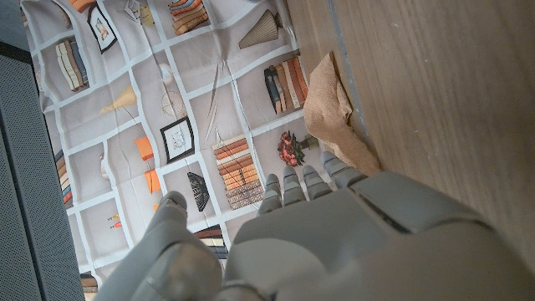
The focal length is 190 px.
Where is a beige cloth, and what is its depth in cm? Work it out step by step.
Pixel: (328, 107)
Endpoints: (310, 132), (348, 115)
Size in the image = sqrt((348 - 310)**2 + (132 - 115)**2) = 42 px
Actual size ~ 6.1 cm
Depth = focal length * actual size / size in the image = 190 * 6.1 / 42 = 27.6 cm
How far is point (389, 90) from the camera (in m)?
0.179
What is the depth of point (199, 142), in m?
0.550
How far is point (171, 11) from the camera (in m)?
0.556
